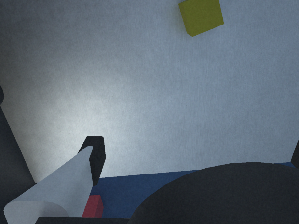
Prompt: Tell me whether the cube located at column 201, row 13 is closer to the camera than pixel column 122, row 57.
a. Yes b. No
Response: a.

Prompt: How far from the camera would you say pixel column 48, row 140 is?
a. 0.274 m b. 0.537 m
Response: b.

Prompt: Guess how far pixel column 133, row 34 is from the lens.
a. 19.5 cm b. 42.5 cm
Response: b.

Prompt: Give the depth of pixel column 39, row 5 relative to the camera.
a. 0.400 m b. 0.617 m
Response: a.

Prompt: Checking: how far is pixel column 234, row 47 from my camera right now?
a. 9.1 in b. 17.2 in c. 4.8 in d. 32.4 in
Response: b.

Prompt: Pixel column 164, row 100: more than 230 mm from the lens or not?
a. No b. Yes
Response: b.

